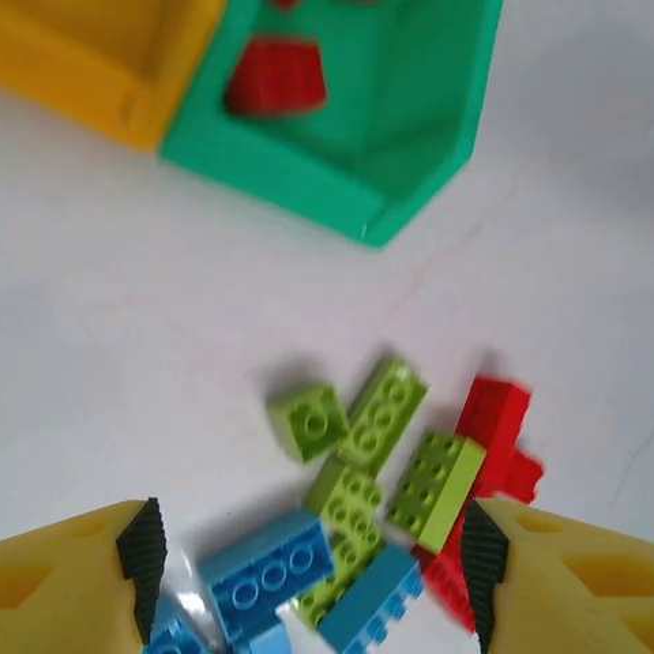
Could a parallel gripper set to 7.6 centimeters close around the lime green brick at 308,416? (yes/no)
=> Yes.
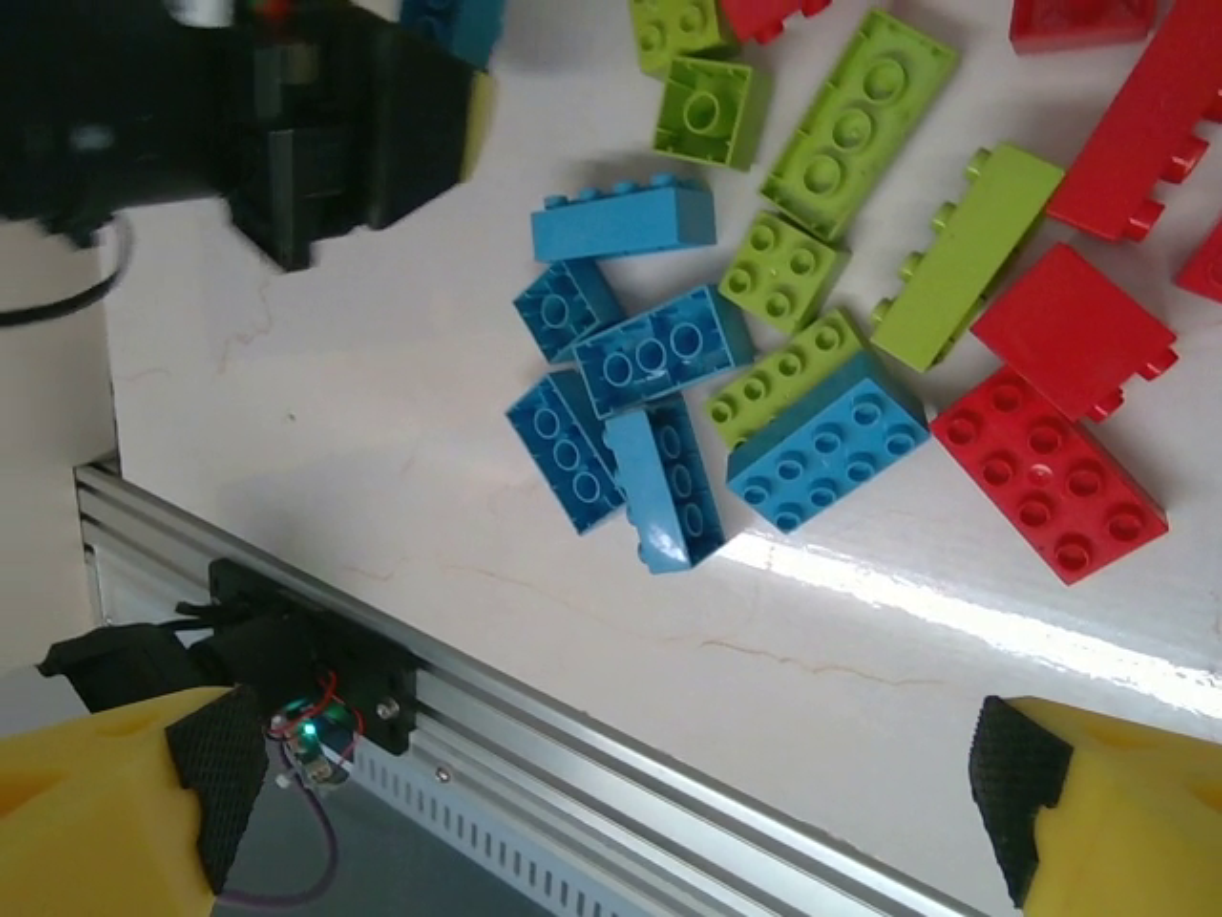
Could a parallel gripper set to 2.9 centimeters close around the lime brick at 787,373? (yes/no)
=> Yes.
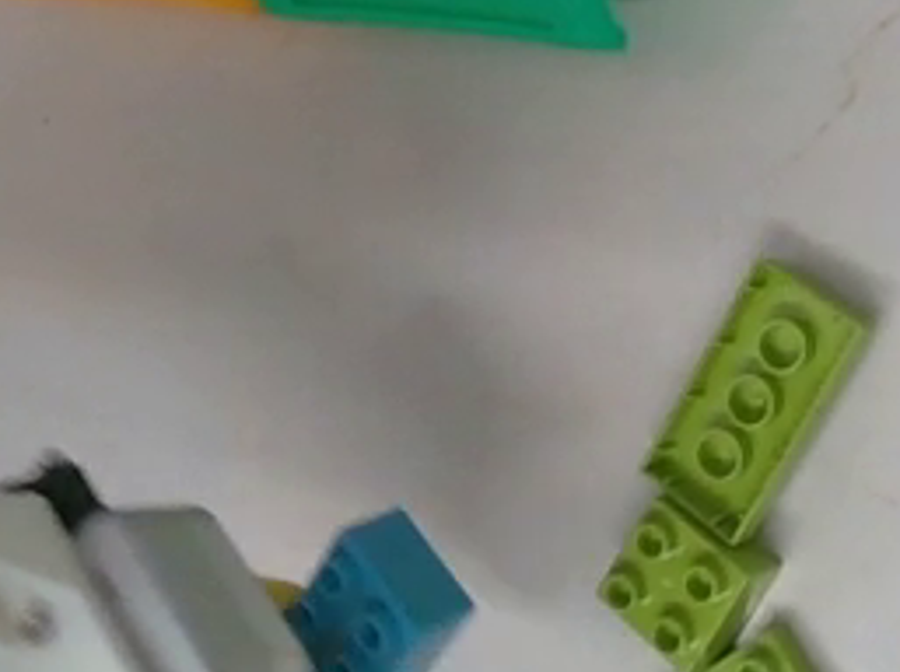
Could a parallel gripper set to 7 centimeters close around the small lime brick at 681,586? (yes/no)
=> Yes.
